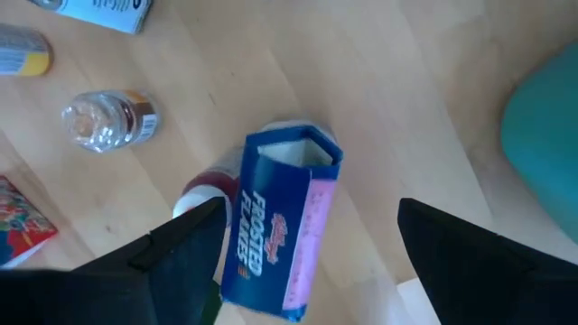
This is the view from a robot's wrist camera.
> Within 1 centimetre, is the end effector aimed at the blue cereal box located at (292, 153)? (yes/no)
no
> find the forward offset of the teal bin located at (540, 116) from the fingertips along the gripper's axis
Use centimetres. Tell me briefly.
Looks like 6.9 centimetres.
> What vertical jog, in the tool frame, puts the fingertips in line with the teal bin in centimetres? Tell me briefly.
Nudge it 2.1 centimetres up.
> Looking down the gripper's axis, how far ahead of the tips is the blue cereal box in centimetres? Tell me briefly.
0.6 centimetres ahead.
> For alignment with the teal bin, what lateral step should the arm take in centimetres? Tell me briefly.
For the teal bin: 13.3 centimetres to the right.
